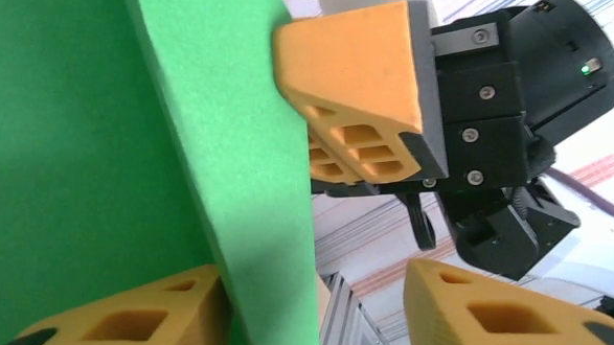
| fingertip distance (the green paper at <206, 6>) | 6.3 cm |
